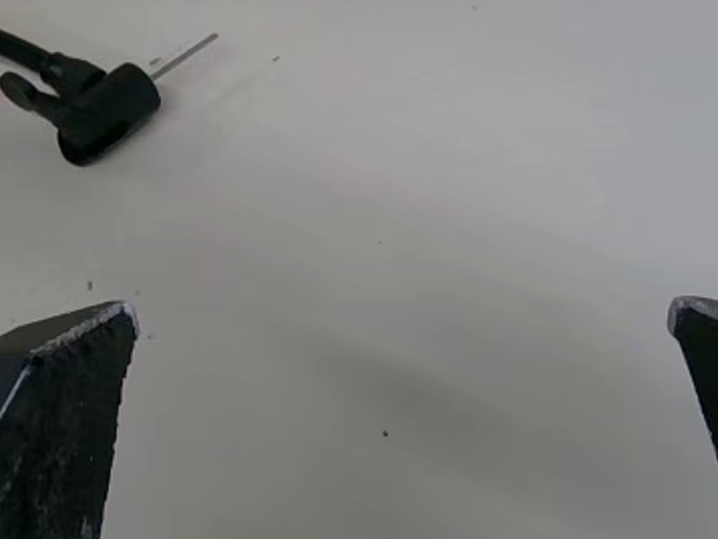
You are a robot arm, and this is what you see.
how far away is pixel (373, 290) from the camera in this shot approx. 19 cm
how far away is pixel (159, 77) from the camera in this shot approx. 24 cm
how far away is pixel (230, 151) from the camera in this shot approx. 22 cm
